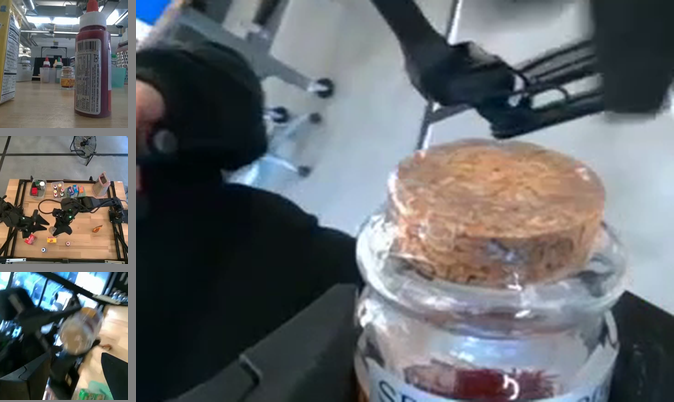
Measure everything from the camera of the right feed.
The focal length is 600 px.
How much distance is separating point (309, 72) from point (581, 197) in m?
4.135

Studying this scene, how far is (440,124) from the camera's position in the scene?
2.539m

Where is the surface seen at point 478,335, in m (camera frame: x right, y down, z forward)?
(0.009, 0.017, 0.076)

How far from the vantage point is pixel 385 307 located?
0.270 feet

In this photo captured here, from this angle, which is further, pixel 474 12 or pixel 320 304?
pixel 474 12

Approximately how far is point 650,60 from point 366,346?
7.0 centimetres

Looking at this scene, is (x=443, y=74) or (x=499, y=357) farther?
(x=443, y=74)

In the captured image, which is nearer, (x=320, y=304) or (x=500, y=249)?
(x=500, y=249)

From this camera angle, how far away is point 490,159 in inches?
3.52

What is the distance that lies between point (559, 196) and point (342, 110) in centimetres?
336.5

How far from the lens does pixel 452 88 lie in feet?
2.269

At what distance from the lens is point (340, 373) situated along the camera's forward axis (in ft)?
0.279

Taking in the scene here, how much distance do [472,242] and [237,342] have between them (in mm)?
507

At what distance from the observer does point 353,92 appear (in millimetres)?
3379

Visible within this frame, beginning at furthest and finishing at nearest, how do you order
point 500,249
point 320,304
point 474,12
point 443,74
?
point 474,12 > point 443,74 > point 320,304 > point 500,249

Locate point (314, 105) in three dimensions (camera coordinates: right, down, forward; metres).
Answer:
(-0.551, -0.593, 3.713)

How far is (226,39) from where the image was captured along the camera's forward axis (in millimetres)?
3308

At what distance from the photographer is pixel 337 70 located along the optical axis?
370.6cm

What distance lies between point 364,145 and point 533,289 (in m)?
2.959

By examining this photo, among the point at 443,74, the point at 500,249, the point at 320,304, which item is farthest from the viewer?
the point at 443,74

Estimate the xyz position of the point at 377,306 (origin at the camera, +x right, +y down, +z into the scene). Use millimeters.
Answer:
(-4, 15, 85)

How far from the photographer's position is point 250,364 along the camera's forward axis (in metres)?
0.074

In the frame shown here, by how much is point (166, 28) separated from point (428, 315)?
11.299ft
